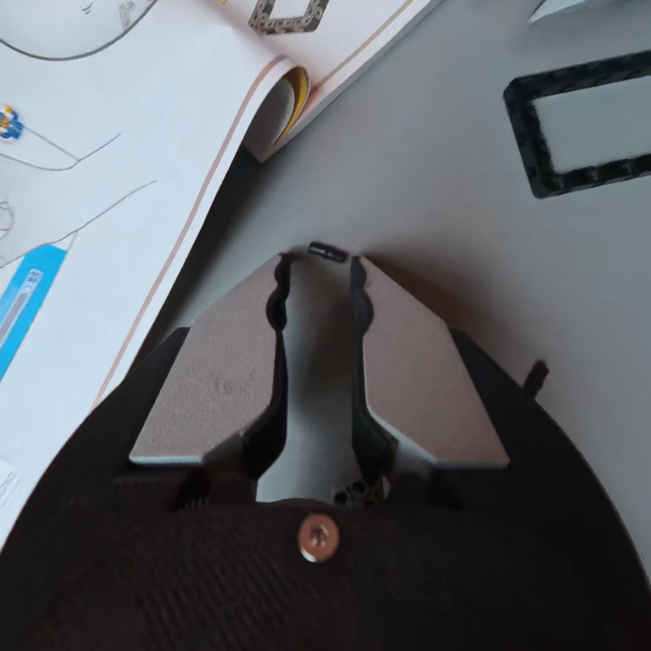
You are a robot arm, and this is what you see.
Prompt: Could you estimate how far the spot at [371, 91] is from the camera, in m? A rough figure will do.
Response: It's roughly 0.15 metres from the lens.

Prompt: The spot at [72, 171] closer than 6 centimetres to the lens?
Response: no

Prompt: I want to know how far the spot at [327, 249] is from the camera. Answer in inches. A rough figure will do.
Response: I'd say 6 inches.

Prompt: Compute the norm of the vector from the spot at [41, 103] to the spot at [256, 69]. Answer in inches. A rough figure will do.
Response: Roughly 3 inches in a straight line.

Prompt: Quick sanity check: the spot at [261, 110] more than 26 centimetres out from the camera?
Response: no

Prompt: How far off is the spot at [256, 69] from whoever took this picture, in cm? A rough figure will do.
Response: 11 centimetres, roughly.

